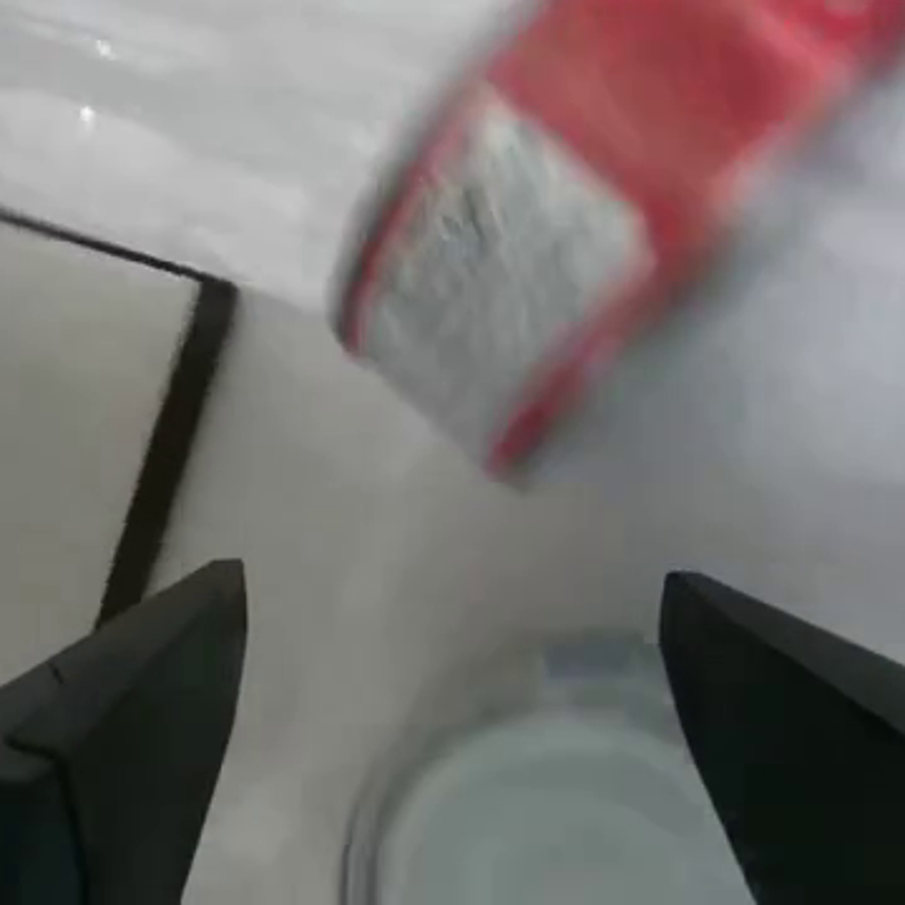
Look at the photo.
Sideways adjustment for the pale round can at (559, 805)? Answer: 1.9 cm right.
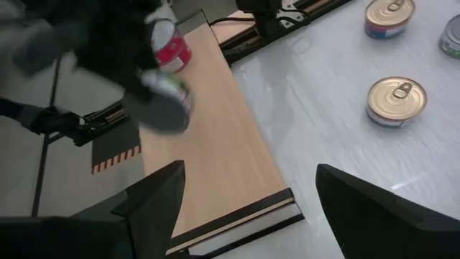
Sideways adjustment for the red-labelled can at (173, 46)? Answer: 11.4 cm left.
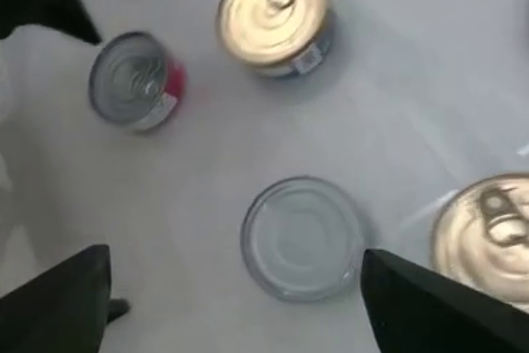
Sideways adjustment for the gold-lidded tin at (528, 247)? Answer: 16.3 cm right.
